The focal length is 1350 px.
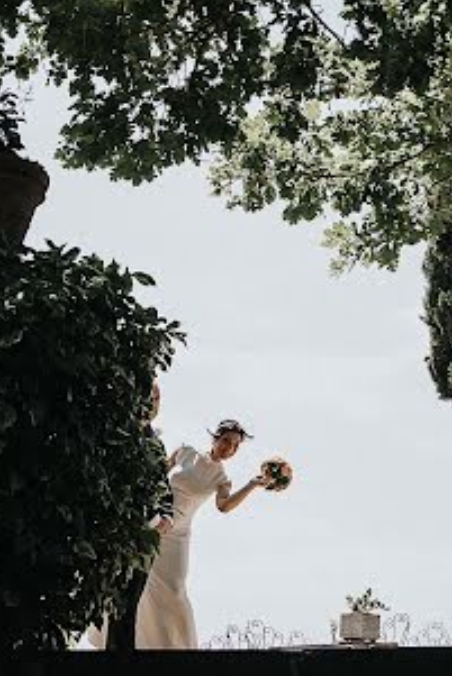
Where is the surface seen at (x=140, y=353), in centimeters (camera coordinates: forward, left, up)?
(676, 42, -7)

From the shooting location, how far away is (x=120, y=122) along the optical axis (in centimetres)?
954

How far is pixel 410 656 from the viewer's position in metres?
6.44

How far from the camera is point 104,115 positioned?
31.2ft

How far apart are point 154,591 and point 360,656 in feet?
13.3

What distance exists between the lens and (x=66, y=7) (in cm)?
915

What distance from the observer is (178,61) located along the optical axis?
9827mm

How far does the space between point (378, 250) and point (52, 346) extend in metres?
7.18

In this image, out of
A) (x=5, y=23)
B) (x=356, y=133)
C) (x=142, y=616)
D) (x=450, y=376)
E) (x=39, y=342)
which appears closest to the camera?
(x=39, y=342)

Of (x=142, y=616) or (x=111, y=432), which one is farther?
(x=142, y=616)

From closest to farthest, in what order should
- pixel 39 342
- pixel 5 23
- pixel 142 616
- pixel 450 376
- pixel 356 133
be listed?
pixel 39 342 → pixel 5 23 → pixel 142 616 → pixel 356 133 → pixel 450 376

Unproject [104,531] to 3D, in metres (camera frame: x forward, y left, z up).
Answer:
(6.43, 0.56, -0.90)

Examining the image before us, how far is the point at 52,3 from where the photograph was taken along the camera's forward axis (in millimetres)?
8775

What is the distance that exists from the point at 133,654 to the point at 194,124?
4.02 meters

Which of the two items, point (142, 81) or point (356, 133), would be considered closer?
point (142, 81)

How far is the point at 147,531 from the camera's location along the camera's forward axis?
6.69 metres

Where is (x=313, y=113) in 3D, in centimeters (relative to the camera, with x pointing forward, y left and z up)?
(1235, -81, 208)

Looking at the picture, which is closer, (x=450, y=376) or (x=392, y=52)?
(x=392, y=52)

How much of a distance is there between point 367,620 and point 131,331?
12.0m

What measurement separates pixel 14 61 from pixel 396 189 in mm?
4303

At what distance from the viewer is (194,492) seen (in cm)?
1055

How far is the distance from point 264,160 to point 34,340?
716 centimetres

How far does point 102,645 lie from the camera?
33.0ft
